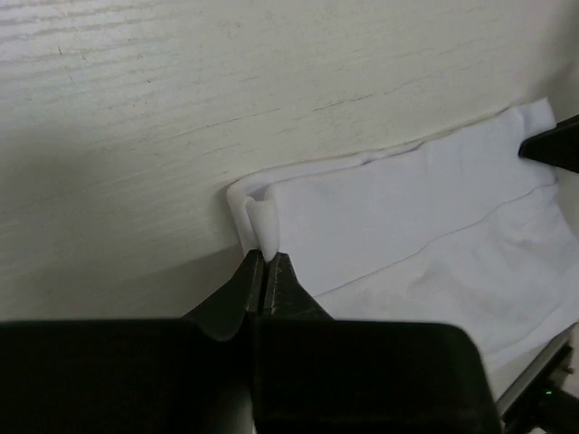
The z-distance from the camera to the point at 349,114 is 17.2 cm.
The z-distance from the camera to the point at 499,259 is 28.7 cm.
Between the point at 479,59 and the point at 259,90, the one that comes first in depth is the point at 259,90.
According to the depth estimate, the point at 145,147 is 12.3 cm from the camera.
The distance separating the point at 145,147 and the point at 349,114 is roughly 9.7 cm.
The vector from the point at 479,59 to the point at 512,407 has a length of 44.0 cm.
